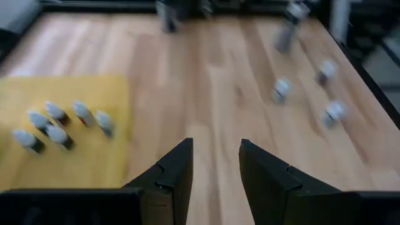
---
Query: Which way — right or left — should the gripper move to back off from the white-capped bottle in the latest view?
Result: right
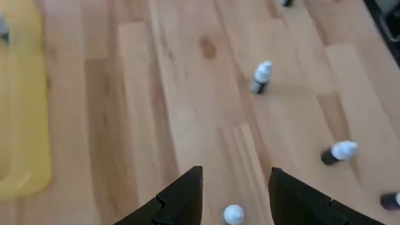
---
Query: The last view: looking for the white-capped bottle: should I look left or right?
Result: right
